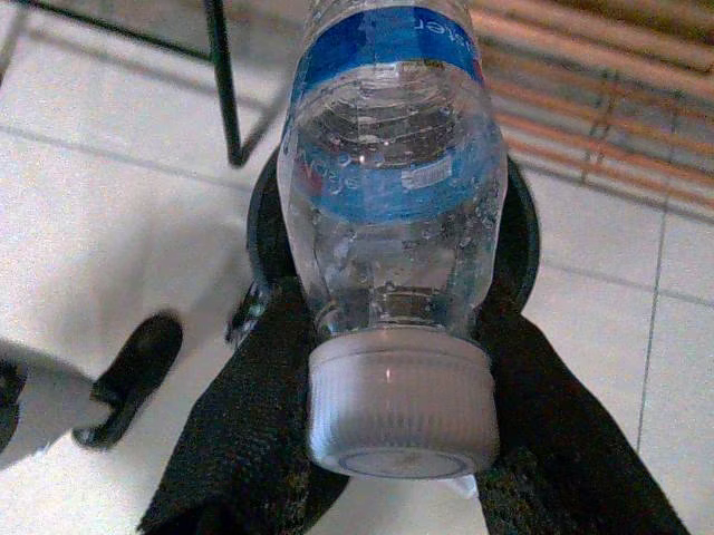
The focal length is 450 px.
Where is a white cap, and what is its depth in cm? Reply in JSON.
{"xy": [398, 407], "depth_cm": 5.9}
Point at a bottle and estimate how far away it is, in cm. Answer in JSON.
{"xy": [391, 167], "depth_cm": 8.1}
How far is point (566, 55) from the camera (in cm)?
38.0
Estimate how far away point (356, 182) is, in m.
0.081
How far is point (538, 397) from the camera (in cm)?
6.1
